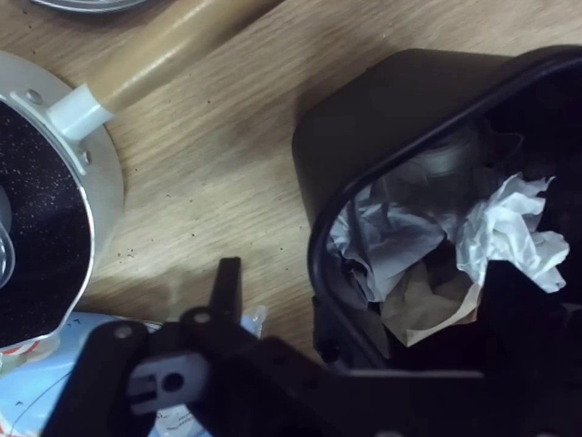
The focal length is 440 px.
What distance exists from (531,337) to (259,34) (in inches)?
8.82

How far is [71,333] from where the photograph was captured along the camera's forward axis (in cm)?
30.9

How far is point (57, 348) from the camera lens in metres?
0.299

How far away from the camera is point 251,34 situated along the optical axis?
10.76 inches

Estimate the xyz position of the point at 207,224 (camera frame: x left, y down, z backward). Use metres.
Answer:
(0.061, 0.005, -0.323)

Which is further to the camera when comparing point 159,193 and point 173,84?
point 159,193

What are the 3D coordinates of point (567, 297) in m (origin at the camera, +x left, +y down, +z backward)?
(-0.137, 0.039, -0.223)

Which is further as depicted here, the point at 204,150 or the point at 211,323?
the point at 204,150

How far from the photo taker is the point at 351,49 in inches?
11.19

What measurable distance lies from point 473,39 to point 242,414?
0.281 m

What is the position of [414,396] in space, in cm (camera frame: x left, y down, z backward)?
(-2.5, 3.6, -9.0)

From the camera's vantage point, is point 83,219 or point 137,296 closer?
point 83,219

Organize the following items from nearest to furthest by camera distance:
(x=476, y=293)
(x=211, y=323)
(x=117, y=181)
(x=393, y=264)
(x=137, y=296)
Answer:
(x=211, y=323) < (x=476, y=293) < (x=393, y=264) < (x=117, y=181) < (x=137, y=296)

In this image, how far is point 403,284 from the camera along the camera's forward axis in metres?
0.256

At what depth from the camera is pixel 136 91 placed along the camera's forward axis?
0.202m

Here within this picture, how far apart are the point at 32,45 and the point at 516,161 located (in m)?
0.277

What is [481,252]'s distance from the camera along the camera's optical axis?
20.3 centimetres

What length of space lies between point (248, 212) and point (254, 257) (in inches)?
1.48

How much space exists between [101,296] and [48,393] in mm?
74

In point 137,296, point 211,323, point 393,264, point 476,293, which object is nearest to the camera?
point 211,323

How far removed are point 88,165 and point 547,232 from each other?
0.223m

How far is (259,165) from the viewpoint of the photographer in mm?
309

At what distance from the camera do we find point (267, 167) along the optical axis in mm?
310
